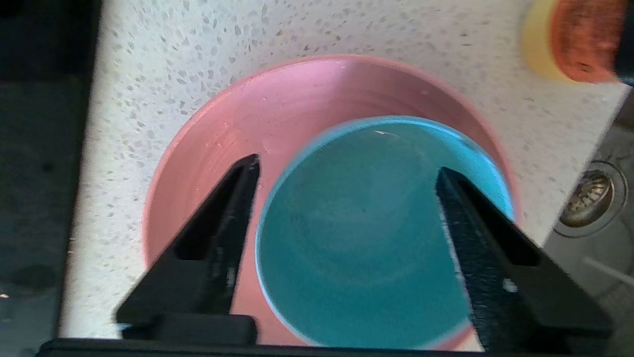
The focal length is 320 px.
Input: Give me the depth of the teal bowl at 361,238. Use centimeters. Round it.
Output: Approximately 19 centimeters.
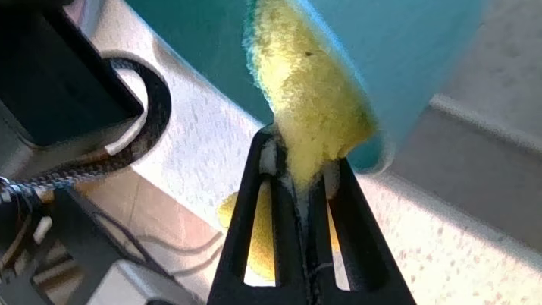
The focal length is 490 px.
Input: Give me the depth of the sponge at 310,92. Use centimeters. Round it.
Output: Approximately 11 centimeters.
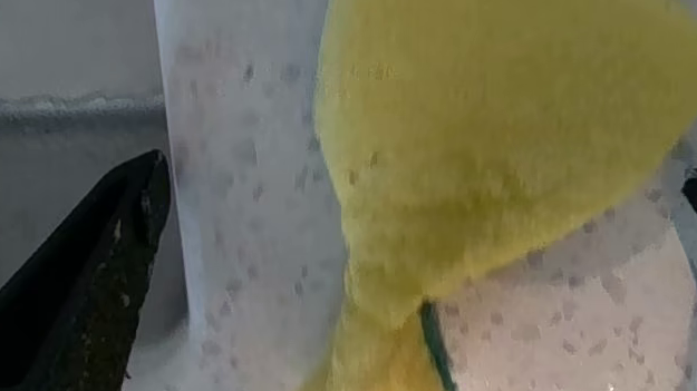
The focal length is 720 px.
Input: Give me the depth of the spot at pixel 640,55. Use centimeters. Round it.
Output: Approximately 12 centimeters.
